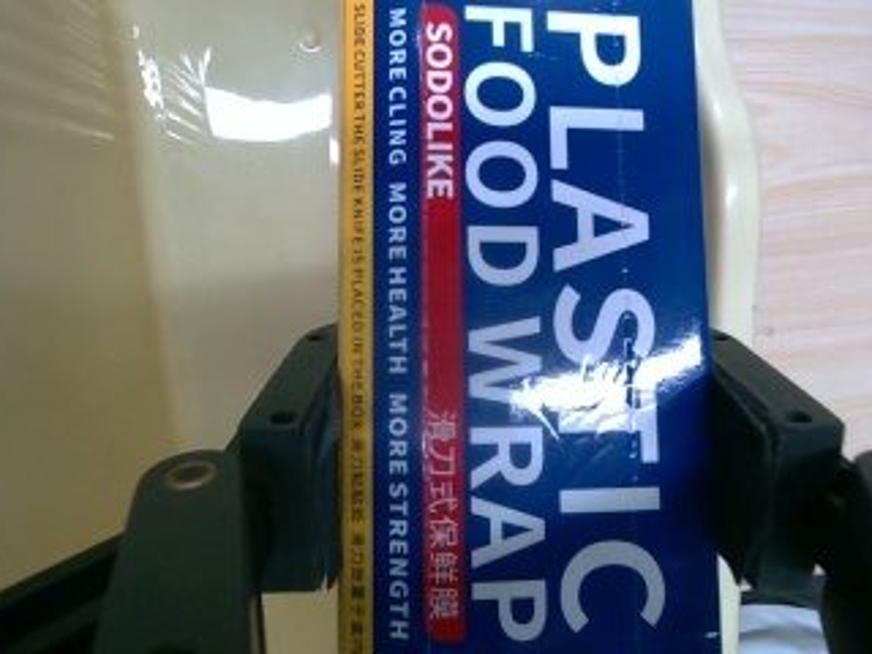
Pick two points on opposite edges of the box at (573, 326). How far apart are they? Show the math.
True span ~ 5.2 cm
Opposite edges: (341, 326), (707, 326)
Apparent span = 707 - 341 = 366 px
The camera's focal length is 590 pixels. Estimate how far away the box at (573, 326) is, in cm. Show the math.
Distance = focal length * true span / apparent span = 590 * 5.2 / 366 = 8.4 cm
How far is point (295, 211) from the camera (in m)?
0.24
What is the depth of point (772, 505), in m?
0.07
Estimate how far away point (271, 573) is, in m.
0.07
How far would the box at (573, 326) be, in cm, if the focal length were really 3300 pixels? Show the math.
Distance = focal length * true span / apparent span = 3300 * 5.2 / 366 = 46.9 cm
